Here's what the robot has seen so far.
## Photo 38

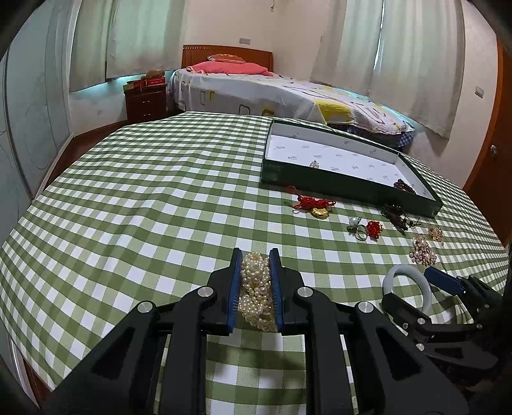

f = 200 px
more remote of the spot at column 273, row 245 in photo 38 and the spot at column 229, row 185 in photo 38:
spot at column 229, row 185 in photo 38
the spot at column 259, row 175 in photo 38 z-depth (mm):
277
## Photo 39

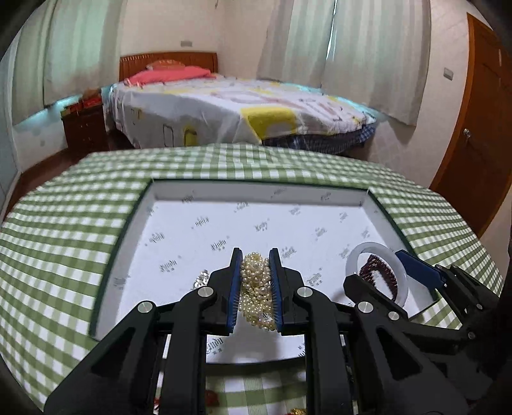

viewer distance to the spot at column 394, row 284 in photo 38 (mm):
155
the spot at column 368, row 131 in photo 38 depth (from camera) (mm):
856
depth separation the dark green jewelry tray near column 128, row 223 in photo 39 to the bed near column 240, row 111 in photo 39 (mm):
283
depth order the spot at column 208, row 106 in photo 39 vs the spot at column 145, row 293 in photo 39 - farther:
spot at column 208, row 106 in photo 39
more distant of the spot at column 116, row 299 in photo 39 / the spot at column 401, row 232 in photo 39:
spot at column 401, row 232 in photo 39
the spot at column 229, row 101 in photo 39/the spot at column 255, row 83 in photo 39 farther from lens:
spot at column 255, row 83 in photo 39
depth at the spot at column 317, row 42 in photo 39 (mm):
1253
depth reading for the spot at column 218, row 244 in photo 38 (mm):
177
